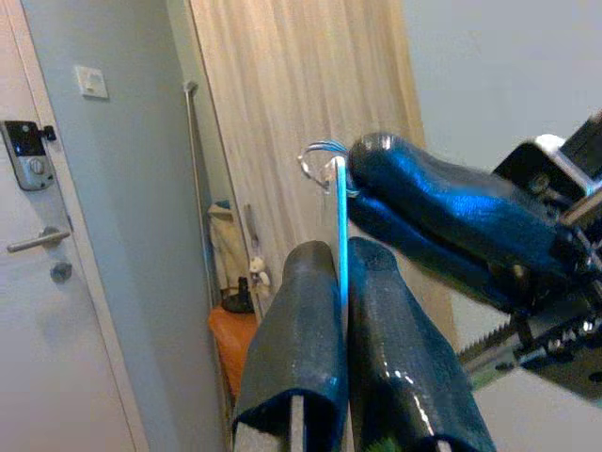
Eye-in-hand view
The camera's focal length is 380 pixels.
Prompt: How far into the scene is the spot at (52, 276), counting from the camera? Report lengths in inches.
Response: It's roughly 32.9 in from the lens.

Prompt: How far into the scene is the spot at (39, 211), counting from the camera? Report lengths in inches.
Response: It's roughly 32.8 in from the lens.

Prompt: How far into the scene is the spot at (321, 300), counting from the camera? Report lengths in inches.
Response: It's roughly 2.7 in from the lens.

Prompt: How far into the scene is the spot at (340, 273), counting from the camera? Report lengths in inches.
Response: It's roughly 3.1 in from the lens.

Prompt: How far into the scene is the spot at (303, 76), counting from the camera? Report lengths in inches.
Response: It's roughly 33.6 in from the lens.

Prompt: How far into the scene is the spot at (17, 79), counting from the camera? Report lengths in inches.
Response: It's roughly 32.6 in from the lens.

